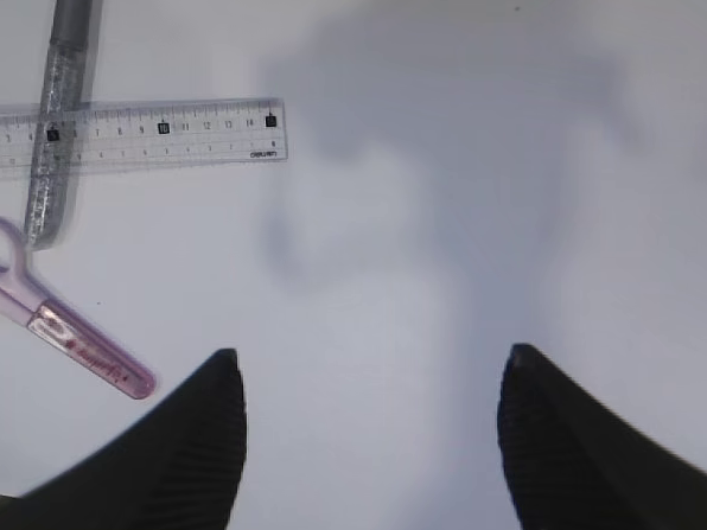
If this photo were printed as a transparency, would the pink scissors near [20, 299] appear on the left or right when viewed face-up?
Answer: left
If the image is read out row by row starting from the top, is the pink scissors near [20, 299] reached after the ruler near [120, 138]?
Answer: yes
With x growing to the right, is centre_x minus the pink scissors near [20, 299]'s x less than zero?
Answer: no
